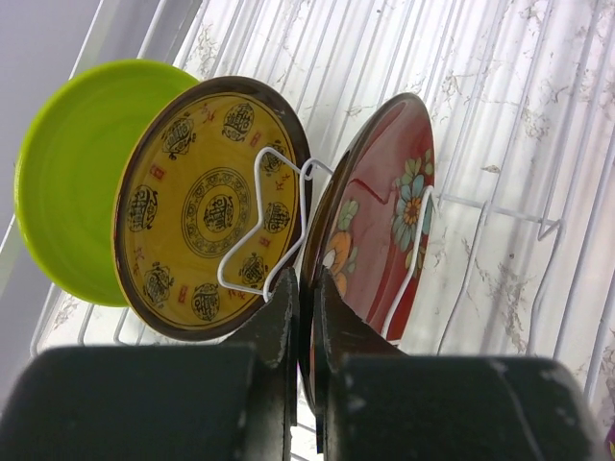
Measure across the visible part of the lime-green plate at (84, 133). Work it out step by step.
True size ≈ 12.2 cm
Opposite edges: (55, 282), (126, 61)
Apparent size = √((126 − 55)² + (282 − 61)²) = 232 px
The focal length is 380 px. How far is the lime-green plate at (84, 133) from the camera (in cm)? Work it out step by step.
Distance = focal length × true size / apparent size = 380 × 12.2 / 232 = 20.0 cm
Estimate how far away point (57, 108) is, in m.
0.174
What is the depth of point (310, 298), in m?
0.111
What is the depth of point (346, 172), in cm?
13.9
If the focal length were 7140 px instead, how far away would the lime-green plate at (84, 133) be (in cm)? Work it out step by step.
Distance = focal length × true size / apparent size = 7140 × 12.2 / 232 = 375.5 cm
